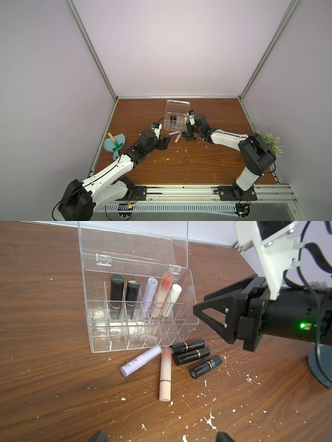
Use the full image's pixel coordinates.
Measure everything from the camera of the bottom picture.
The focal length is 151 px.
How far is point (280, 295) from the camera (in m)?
0.171
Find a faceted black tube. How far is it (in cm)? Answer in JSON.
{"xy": [133, 296], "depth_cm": 26.1}
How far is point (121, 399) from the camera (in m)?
0.234
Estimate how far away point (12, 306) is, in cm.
24.6
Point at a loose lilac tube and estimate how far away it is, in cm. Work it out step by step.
Pixel: (141, 360)
Opposite edges: (122, 373), (160, 347)
Apparent size = sqrt((160 - 122)^2 + (373 - 347)^2) = 46 px
Real size ≈ 8.3 cm
Distance = focal length * real size / apparent size = 151 * 8.3 / 46 = 27.2 cm
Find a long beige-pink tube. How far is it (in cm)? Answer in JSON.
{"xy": [165, 375], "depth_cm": 25.8}
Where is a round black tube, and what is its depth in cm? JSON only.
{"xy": [116, 294], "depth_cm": 25.7}
